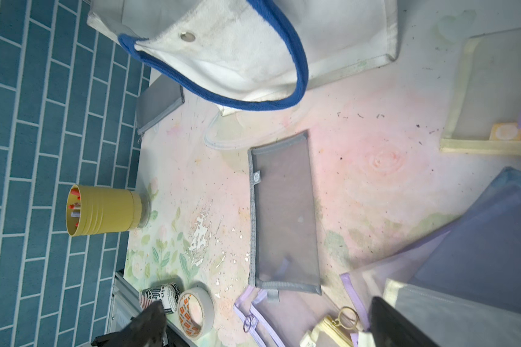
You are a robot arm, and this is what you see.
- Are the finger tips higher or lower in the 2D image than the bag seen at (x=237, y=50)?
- In the 2D image, the finger tips appear lower than the bag seen at (x=237, y=50).
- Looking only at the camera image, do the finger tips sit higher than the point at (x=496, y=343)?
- Yes.
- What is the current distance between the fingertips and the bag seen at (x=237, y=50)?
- Around 21.4 cm to the bag seen at (x=237, y=50).
